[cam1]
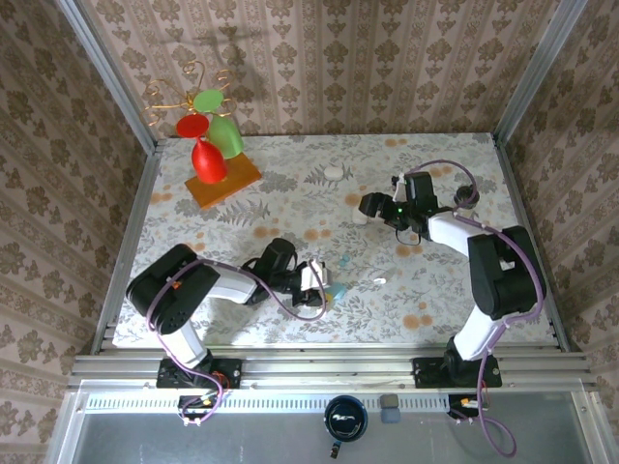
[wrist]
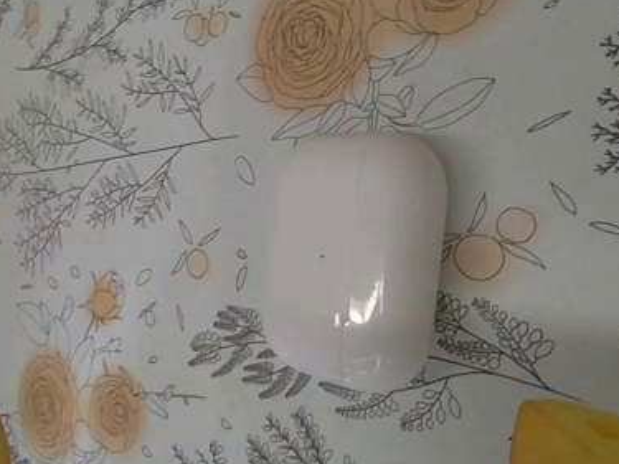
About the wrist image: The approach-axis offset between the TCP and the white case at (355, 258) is 5.3 cm.
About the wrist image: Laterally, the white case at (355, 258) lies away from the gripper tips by 2.2 cm to the right.
